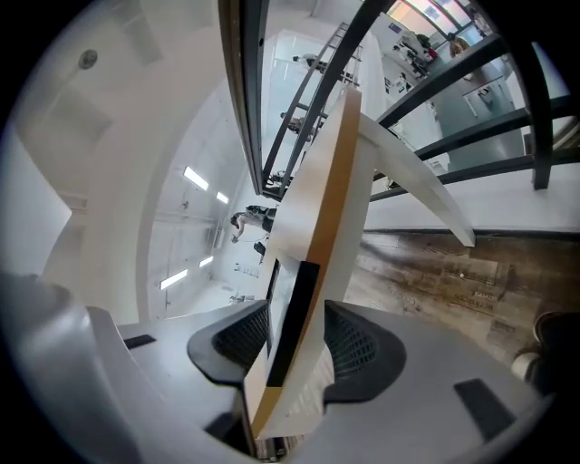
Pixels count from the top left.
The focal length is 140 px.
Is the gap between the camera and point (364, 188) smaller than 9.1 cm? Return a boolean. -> False
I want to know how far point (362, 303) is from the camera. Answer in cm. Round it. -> Approx. 90 cm.
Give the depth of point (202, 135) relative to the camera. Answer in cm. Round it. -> Approx. 309 cm.
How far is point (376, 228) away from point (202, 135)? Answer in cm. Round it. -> Approx. 485 cm.
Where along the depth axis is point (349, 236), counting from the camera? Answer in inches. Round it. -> Approx. 6 in.
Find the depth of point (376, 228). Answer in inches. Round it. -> Approx. 38 in.
